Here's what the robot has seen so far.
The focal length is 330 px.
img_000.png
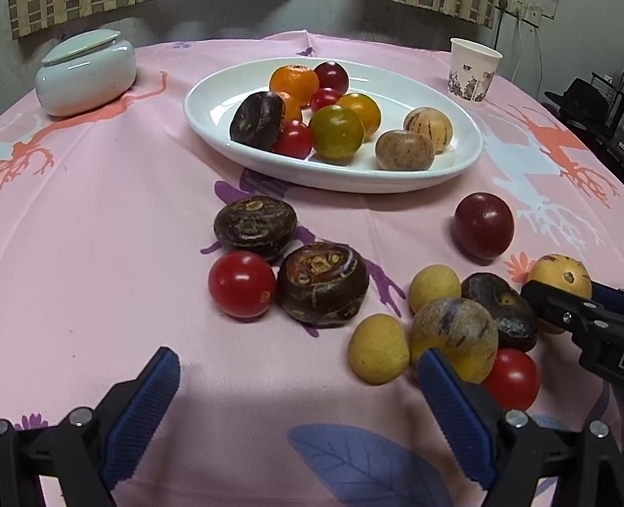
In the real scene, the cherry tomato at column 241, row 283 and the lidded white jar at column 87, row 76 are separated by 32.9 cm, point to point.
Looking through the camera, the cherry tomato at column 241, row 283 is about 13.2 cm away.
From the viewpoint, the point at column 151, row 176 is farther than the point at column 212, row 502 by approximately 11.4 cm.
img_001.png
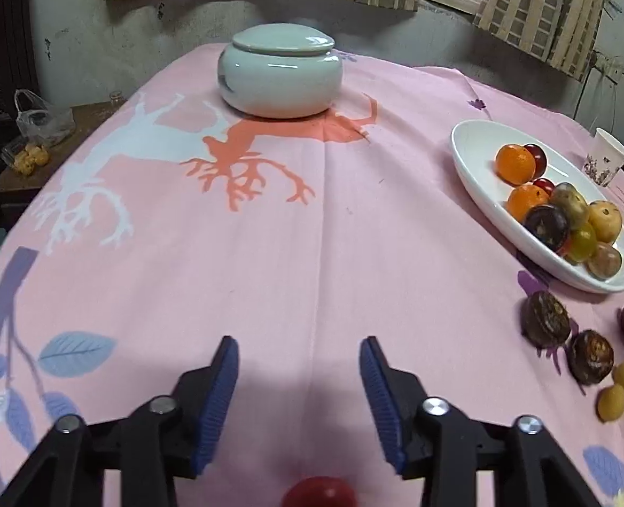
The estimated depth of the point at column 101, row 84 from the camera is 86.4 cm.
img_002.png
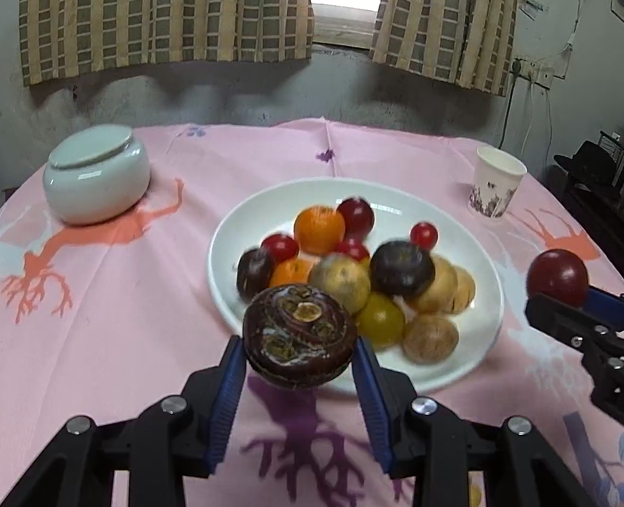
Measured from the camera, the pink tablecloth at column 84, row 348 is 19.6 cm away.
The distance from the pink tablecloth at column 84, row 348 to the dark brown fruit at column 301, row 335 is 19.5 cm.
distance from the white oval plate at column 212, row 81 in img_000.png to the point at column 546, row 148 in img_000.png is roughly 38.5 cm
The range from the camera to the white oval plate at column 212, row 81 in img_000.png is 27.2 cm.
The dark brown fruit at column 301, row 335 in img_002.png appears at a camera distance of 10.5 cm.
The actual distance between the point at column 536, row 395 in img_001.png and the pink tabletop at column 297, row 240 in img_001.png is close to 19.0 cm.
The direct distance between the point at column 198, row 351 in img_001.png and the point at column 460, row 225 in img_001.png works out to 20.8 cm.
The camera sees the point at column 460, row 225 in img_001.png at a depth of 24.1 cm.
